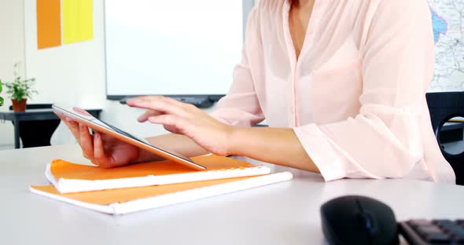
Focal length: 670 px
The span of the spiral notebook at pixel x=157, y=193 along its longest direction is 30.6 centimetres.
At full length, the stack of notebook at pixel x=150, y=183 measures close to 32.4 centimetres.
